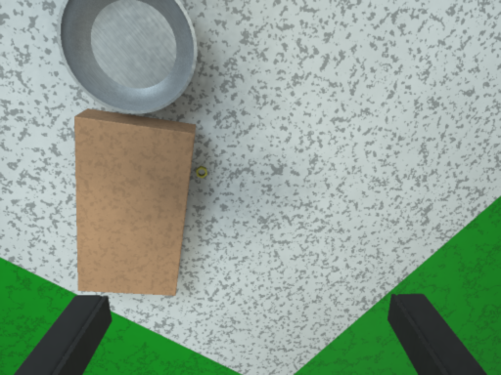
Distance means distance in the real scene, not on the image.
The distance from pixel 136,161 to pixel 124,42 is 92 mm.
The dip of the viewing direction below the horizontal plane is 65 degrees.
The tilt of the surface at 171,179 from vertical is 90 degrees.
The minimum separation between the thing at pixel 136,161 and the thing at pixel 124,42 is 7 mm.
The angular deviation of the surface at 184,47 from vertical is 47 degrees.
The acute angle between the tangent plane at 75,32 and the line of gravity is 43 degrees.
